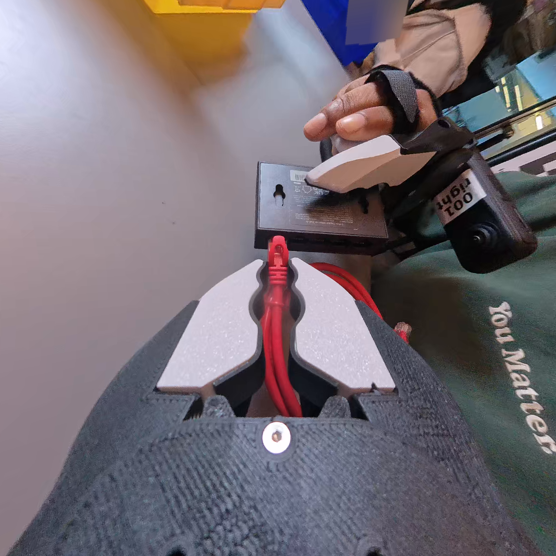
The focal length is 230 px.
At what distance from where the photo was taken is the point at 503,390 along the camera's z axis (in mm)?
205

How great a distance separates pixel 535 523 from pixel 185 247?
315mm

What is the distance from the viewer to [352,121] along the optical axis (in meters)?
0.140

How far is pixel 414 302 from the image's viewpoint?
287 mm

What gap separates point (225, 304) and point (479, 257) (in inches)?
7.98

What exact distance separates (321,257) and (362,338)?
7.51 inches

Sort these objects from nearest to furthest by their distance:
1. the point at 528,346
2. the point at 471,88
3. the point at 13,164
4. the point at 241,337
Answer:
the point at 241,337, the point at 13,164, the point at 528,346, the point at 471,88

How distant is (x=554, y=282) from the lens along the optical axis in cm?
22.6

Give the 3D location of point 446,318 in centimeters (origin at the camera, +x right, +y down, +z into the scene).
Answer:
(18.6, 4.5, 25.8)

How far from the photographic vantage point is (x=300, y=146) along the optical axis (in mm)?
297

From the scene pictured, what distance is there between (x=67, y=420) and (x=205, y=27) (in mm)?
336

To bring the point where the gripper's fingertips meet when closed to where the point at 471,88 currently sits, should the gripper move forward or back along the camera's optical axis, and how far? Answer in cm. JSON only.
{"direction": "forward", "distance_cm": 69.3}

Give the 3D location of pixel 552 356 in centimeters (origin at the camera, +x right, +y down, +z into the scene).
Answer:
(23.4, 6.7, 19.9)

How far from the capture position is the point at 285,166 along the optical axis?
156 mm

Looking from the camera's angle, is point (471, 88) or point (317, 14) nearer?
point (317, 14)

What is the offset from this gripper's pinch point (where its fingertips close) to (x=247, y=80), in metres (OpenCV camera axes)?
(-0.033, -0.208, 0.112)

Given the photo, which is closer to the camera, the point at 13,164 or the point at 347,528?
the point at 347,528

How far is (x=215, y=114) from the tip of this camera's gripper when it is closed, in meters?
0.161

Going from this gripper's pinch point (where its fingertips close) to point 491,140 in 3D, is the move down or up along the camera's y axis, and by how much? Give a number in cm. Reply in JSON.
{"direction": "up", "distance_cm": 43.9}

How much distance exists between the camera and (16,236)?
4.11 inches

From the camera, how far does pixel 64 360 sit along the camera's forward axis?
10.5 centimetres

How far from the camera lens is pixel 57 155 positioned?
12.2 cm

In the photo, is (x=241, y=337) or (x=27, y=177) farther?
(x=27, y=177)

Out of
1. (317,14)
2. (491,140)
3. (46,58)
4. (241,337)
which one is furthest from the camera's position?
(491,140)

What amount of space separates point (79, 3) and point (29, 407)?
0.238 meters

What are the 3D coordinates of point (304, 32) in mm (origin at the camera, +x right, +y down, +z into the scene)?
(46, -428, 407)

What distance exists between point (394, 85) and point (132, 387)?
19.8 centimetres
